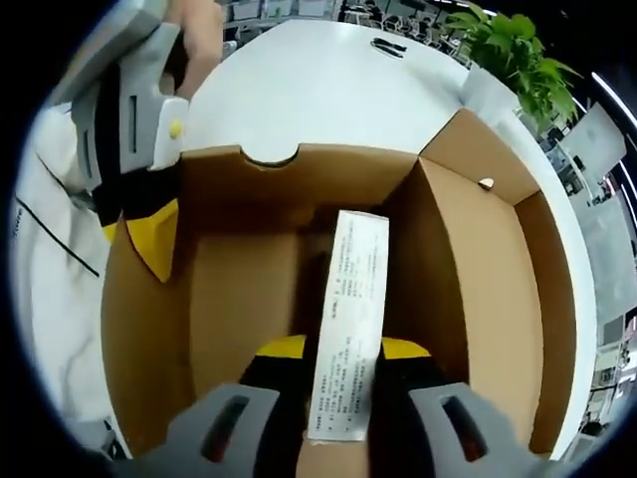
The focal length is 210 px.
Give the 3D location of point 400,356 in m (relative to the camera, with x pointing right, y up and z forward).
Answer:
(0.028, -0.049, 0.079)

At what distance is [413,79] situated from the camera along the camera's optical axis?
374 mm

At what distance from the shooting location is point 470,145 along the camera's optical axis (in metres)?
0.091

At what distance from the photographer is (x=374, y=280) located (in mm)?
96

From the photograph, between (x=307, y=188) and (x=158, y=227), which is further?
(x=307, y=188)

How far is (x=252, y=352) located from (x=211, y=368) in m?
0.038

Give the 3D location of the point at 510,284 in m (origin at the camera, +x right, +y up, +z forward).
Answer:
(0.108, -0.026, 0.095)

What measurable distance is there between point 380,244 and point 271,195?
67mm

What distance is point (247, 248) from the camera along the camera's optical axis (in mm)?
154

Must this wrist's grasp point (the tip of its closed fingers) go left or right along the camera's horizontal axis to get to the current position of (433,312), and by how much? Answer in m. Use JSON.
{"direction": "right", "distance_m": 0.034}

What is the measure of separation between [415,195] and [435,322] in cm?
6.4

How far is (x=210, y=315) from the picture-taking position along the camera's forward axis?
5.09 inches

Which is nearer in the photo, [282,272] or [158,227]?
[158,227]

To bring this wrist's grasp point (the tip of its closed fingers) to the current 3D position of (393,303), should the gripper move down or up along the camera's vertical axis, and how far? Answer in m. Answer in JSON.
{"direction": "up", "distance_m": 0.019}

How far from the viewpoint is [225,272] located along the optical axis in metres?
0.144

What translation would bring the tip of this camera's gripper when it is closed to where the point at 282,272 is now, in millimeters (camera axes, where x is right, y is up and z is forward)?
(-52, 33, 25)

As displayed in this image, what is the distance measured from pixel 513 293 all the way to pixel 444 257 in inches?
2.71

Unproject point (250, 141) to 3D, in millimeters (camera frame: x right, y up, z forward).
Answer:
(-95, 112, 199)

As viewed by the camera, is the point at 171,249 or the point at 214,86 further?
the point at 214,86

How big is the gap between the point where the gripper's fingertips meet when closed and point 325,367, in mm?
53

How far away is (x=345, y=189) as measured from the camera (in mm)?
117

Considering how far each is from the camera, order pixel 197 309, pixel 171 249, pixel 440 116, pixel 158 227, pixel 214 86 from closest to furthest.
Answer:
pixel 158 227
pixel 171 249
pixel 197 309
pixel 214 86
pixel 440 116

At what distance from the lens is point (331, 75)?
298mm

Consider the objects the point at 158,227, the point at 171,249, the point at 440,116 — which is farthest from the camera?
the point at 440,116

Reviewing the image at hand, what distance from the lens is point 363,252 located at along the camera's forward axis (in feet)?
0.329

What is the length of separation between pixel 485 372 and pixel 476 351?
0.053 ft

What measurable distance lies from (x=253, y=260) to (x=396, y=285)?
10.5cm
